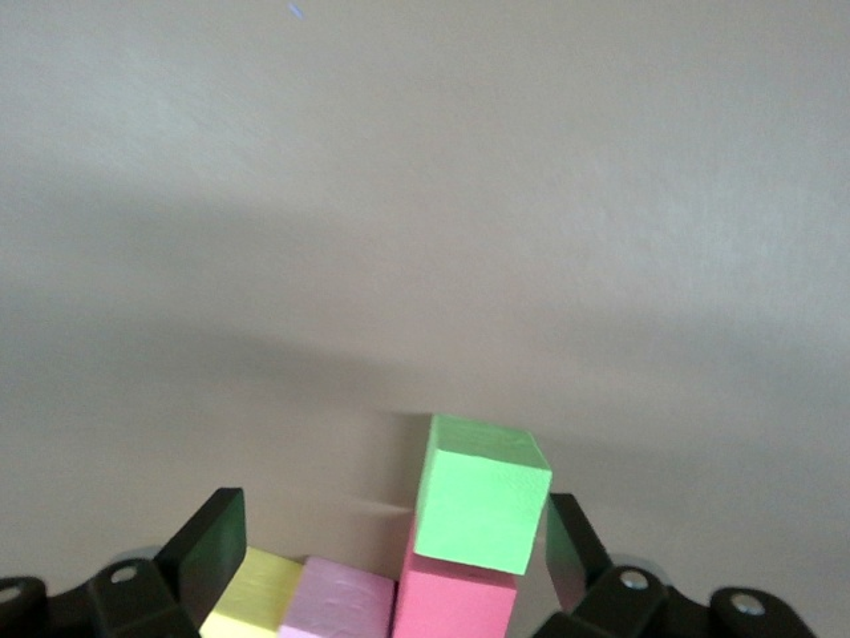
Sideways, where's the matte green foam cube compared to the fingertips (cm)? 3.8 cm to the right, more or less.
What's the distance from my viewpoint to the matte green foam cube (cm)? Maybe 25.6 cm.
